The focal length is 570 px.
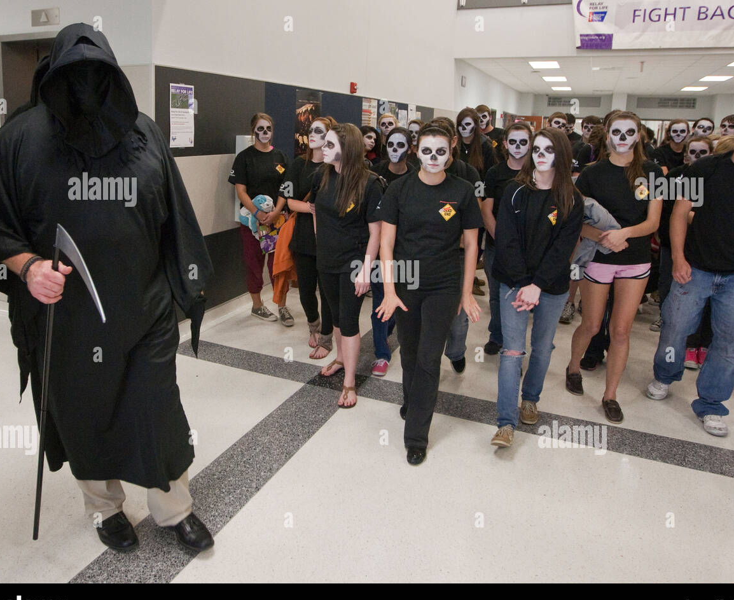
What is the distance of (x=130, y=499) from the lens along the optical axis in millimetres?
2333

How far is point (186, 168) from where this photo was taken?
3982mm

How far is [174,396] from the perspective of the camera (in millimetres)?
1956

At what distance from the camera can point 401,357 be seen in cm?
269

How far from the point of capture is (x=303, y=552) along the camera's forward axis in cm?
204

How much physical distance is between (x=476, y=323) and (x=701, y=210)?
2099mm

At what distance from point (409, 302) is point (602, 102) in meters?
16.6

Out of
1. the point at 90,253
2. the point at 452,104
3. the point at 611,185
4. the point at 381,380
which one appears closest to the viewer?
the point at 90,253

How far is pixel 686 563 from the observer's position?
2044 millimetres

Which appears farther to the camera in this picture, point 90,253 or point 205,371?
point 205,371

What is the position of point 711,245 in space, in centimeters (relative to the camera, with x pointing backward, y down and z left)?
(-286, -28, -176)

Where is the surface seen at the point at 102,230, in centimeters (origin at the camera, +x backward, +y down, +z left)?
(-172, -21, 78)

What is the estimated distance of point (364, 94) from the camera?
21.2 ft

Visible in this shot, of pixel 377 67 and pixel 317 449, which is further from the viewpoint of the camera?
pixel 377 67

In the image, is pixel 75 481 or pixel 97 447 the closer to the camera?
pixel 97 447

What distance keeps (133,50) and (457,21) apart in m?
6.67

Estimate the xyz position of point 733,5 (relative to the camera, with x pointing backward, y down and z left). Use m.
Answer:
(-7.05, -3.70, -4.61)

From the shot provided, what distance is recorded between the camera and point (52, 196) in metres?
1.69

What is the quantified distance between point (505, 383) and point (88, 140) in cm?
202

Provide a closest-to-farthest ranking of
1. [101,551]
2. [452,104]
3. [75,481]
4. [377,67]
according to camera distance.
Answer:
[101,551], [75,481], [377,67], [452,104]

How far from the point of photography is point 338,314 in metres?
3.29

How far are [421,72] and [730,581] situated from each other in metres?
7.39

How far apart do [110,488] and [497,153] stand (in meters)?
3.92
